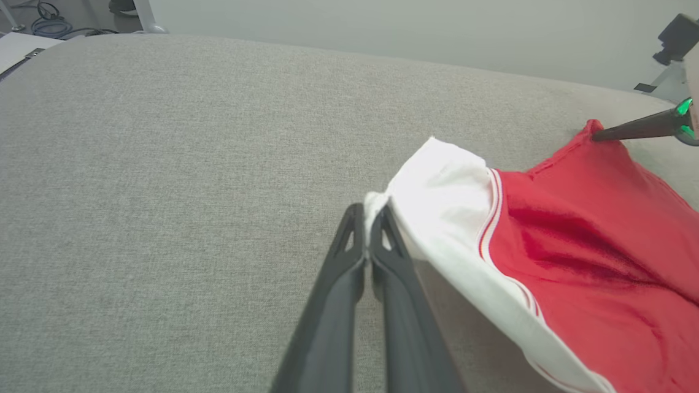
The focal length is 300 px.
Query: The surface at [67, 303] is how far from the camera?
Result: 7.1 in.
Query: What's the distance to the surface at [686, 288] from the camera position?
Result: 9.2 in.
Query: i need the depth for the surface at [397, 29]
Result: 23.9 in.
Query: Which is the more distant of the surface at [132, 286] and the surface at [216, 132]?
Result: The surface at [216, 132].
